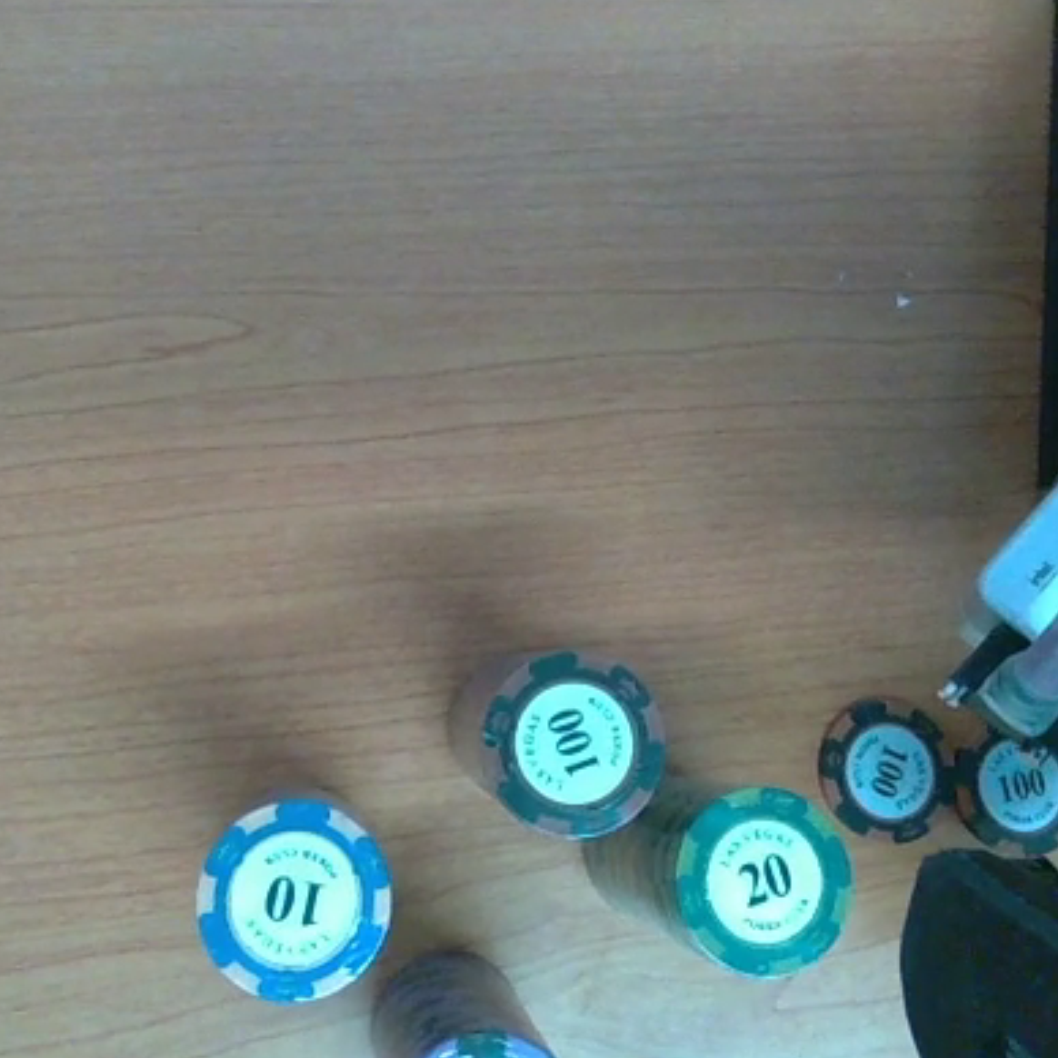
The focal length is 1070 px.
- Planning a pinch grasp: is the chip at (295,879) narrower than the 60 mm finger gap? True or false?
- true
